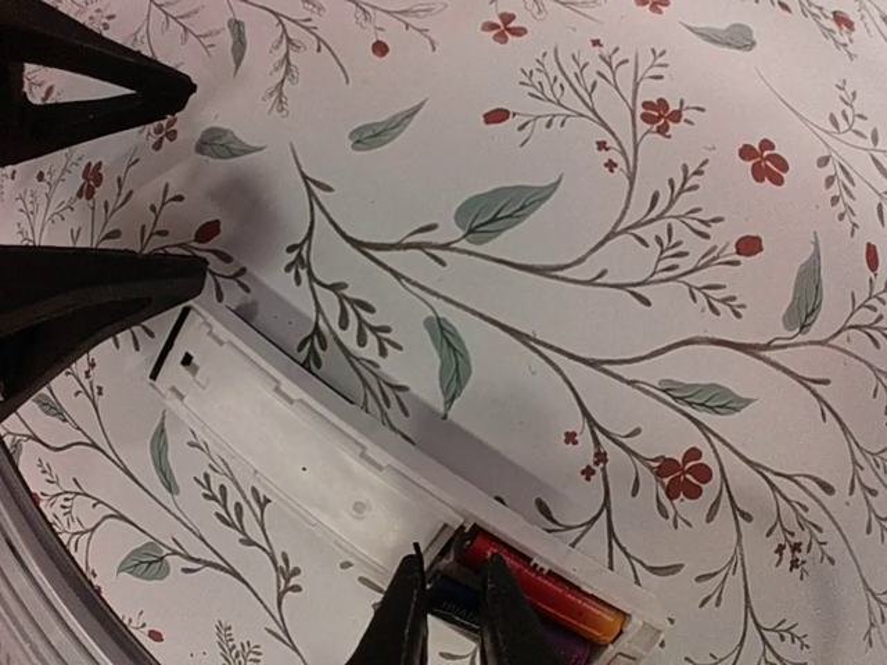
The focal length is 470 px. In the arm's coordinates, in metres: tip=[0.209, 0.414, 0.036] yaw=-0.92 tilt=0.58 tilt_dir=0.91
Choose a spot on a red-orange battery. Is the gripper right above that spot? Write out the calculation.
Red-orange battery: pixel (543, 585)
Going straight down, the gripper lands at: (468, 534)
Gap right in the image: about 0.020 m
Gap up in the image: about -0.004 m
Image right, in the arm's axes = (cos(yaw), sin(yaw)) = (cos(-0.92), sin(-0.92)) = (0.606, -0.796)
Image up, in the arm's axes = (-sin(yaw), cos(yaw)) = (0.796, 0.606)
Move = gap right * image right + gap up * image up = 0.020 * (0.606, -0.796) + (-0.004) * (0.796, 0.606) = (0.009, -0.018) m
New position = tip + move = (0.209, 0.414) + (0.009, -0.018) = (0.218, 0.396) m
Length of the move = sqrt(0.009^2 + (-0.018)^2) = 0.02012 m
Lined up (within 0.02 m)? 0.02012 >= 0.02, so no
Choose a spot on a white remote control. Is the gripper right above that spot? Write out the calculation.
White remote control: pixel (305, 444)
Going straight down, the gripper lands at: (468, 534)
Gap right in the image: about -0.034 m
Gap up in the image: about 0.027 m
Image right, in the arm's axes = (cos(yaw), sin(yaw)) = (cos(-0.92), sin(-0.92)) = (0.606, -0.796)
Image up, in the arm's axes = (-sin(yaw), cos(yaw)) = (0.796, 0.606)
Move = gap right * image right + gap up * image up = -0.034 * (0.606, -0.796) + 0.027 * (0.796, 0.606) = (0.001, 0.043) m
New position = tip + move = (0.209, 0.414) + (0.001, 0.043) = (0.210, 0.457) m
Length of the move = sqrt(0.001^2 + 0.043^2) = 0.043 m
Lined up (within 0.02 m)? 0.043 >= 0.02, so no
